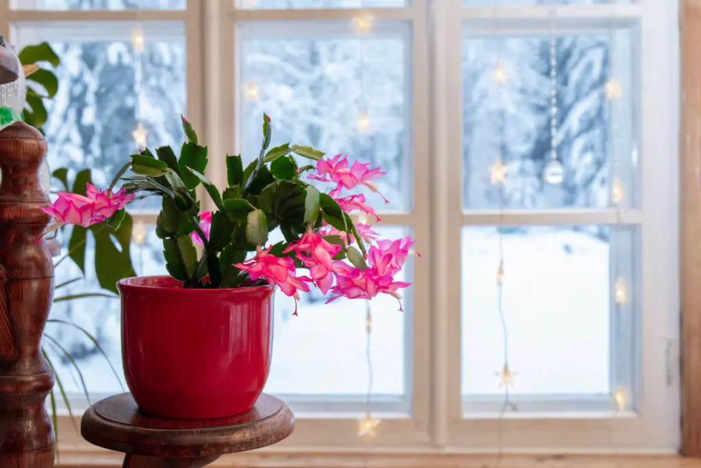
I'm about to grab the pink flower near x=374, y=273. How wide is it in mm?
66 millimeters
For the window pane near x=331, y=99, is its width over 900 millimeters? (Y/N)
N
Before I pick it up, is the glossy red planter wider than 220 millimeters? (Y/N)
N
